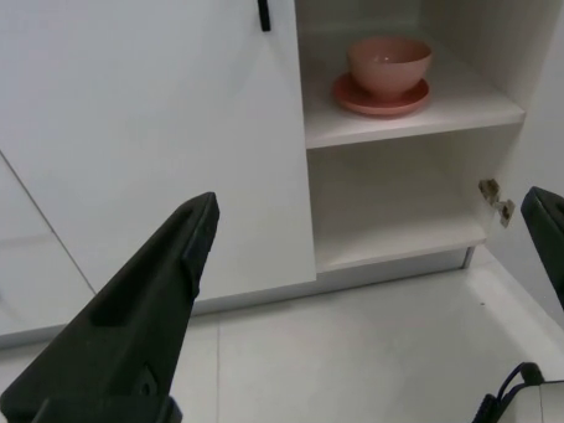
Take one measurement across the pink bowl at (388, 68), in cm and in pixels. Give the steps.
Physical span ≈ 12.5 cm
Endpoints: (350, 68), (428, 68)
Apparent span = 428 - 350 = 78 px
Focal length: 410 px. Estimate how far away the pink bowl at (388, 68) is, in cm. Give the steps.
Depth = focal length · physical span / apparent span = 410 · 12.5 / 78 = 65.7 cm
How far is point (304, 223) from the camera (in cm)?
68.1
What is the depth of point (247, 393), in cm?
71.5
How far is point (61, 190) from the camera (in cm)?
54.5
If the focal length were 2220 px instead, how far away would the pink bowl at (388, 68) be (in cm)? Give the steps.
Depth = focal length · physical span / apparent span = 2220 · 12.5 / 78 = 355.8 cm
